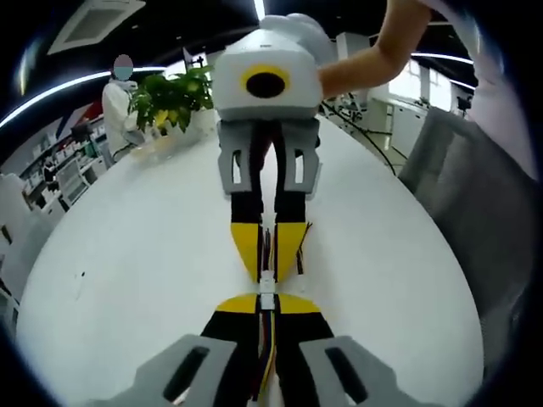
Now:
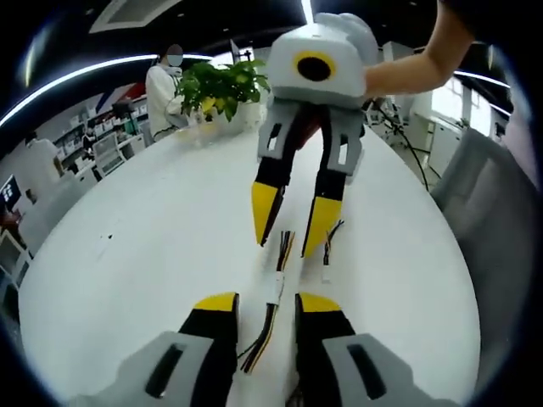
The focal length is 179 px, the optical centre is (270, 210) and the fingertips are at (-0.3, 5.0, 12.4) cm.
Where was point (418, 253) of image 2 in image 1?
[395, 242]
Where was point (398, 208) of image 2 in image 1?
[366, 198]
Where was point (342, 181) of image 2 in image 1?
[302, 199]
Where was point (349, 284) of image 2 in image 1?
[327, 287]
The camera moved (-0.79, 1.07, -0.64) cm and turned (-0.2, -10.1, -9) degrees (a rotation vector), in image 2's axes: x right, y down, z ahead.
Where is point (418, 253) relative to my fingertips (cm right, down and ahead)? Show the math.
In image 1: (395, 242)
Lens distortion: too large to triangulate
Estimated depth: about 15.8 cm
Right of the camera: about 18.2 cm
Down from the camera: about 5.4 cm
Offset = (right, down, depth) - fingertips = (18.2, 5.4, 15.8) - (-0.3, 5.0, 12.4) = (18.5, 0.4, 3.4) cm
Between the fingers? no
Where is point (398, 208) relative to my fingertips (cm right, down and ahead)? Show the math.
In image 1: (366, 198)
Lens distortion: too large to triangulate
Estimated depth: about 22.6 cm
Right of the camera: about 19.8 cm
Down from the camera: about -0.3 cm
Offset = (right, down, depth) - fingertips = (19.8, -0.3, 22.6) - (-0.3, 5.0, 12.4) = (20.1, -5.3, 10.2) cm
Between the fingers? no
